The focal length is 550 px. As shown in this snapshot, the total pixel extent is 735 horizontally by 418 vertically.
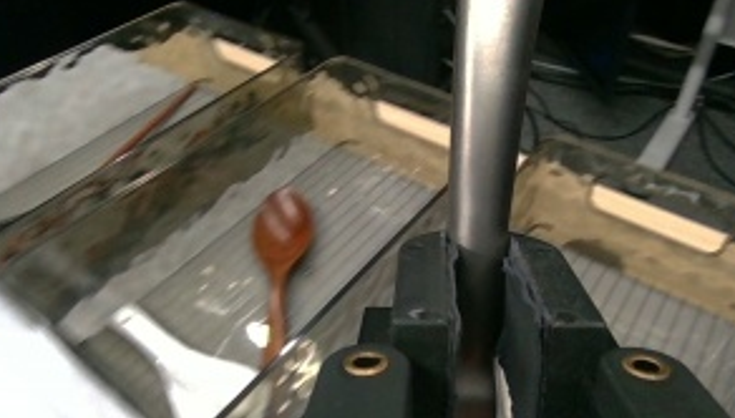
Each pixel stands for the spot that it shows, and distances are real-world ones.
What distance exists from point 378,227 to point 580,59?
55.38 inches

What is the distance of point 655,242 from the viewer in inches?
12.87

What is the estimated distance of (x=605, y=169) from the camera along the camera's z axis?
1.067ft

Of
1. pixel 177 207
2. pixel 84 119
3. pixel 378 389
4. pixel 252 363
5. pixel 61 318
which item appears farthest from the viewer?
pixel 84 119

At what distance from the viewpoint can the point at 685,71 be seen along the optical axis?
5.465 feet

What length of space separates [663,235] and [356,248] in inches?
7.83

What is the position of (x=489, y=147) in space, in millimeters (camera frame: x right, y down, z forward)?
(18, -9, 81)

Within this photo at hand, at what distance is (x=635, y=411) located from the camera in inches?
2.26

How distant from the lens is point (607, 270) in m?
0.345

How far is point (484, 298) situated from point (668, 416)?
0.035m

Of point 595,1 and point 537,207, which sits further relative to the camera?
point 595,1

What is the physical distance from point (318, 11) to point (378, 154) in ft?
4.239

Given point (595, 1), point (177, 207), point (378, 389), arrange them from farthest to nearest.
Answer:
point (595, 1)
point (177, 207)
point (378, 389)

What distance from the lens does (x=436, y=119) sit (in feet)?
1.272

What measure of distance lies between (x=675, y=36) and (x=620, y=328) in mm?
1762

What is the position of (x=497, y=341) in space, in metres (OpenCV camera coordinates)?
(0.022, 0.022, 0.089)

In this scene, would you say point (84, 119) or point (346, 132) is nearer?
point (346, 132)

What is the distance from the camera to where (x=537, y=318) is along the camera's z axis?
74mm

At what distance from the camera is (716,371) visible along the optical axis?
287 mm

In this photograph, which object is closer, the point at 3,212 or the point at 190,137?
the point at 190,137

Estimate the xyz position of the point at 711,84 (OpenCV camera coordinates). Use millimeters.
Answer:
(1053, -384, 1598)

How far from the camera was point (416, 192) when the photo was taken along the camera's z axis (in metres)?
0.415

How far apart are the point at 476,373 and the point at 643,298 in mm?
287
